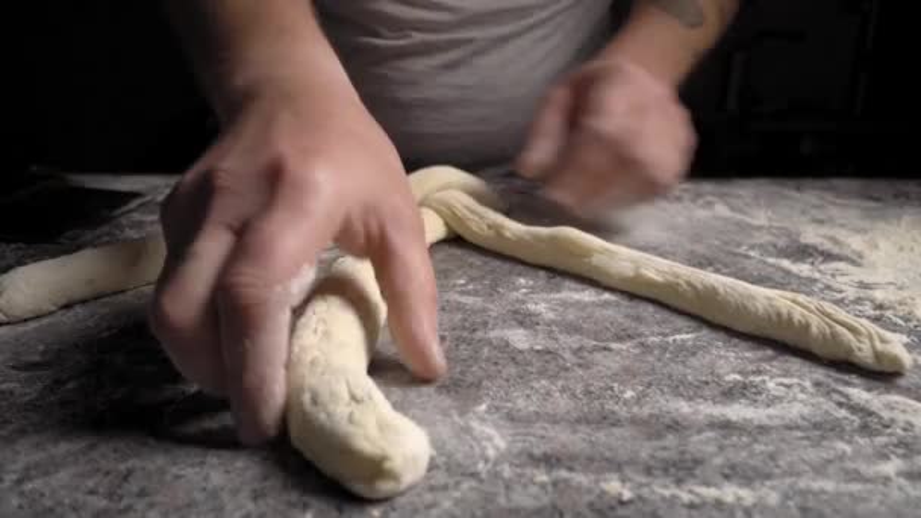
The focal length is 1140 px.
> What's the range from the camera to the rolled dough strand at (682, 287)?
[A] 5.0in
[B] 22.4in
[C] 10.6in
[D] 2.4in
[B]
